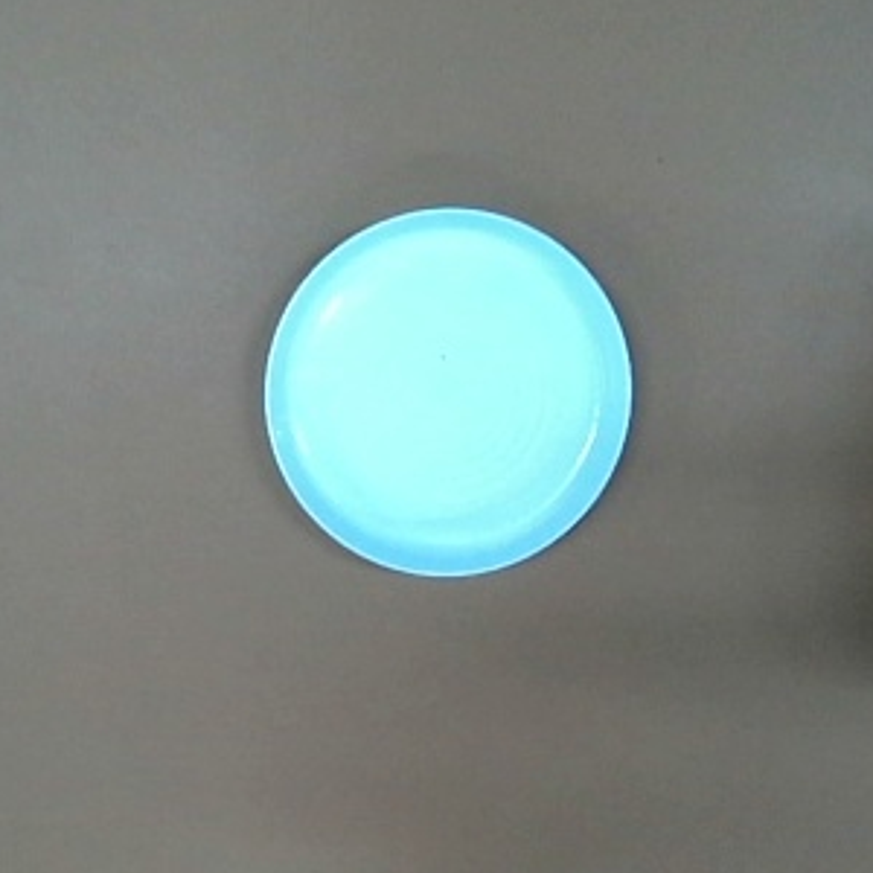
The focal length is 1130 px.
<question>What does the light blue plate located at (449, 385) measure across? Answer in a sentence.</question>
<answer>The real-world width of the light blue plate located at (449, 385) is close to 18.5 centimeters.</answer>
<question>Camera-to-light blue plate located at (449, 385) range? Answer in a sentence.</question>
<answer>As far as I can tell, the light blue plate located at (449, 385) is 58.6 centimeters from the camera.</answer>
